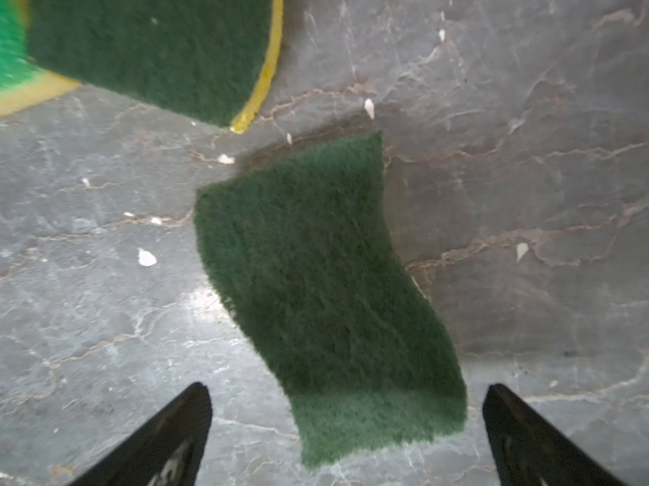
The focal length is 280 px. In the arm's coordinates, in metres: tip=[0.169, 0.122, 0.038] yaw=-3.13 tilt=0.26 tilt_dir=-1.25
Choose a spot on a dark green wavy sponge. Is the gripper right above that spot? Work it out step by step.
Dark green wavy sponge: pixel (331, 310)
Where the gripper would land: (348, 376)
Gap right in the image ≈ -0.006 m
Gap up in the image ≈ 0.025 m
Image right, in the arm's axes = (cos(yaw), sin(yaw)) = (cos(-3.13), sin(-3.13)) = (-1.000, -0.012)
Image up, in the arm's axes = (-sin(yaw), cos(yaw)) = (0.012, -1.000)
Move = gap right * image right + gap up * image up = -0.006 * (-1.000, -0.012) + 0.025 * (0.012, -1.000) = (0.006, -0.025) m
New position = tip + move = (0.169, 0.122) + (0.006, -0.025) = (0.175, 0.097) m
Length of the move = sqrt(0.006^2 + (-0.025)^2) = 0.026 m
Lined up (within 0.02 m)? 0.026 >= 0.02, so no
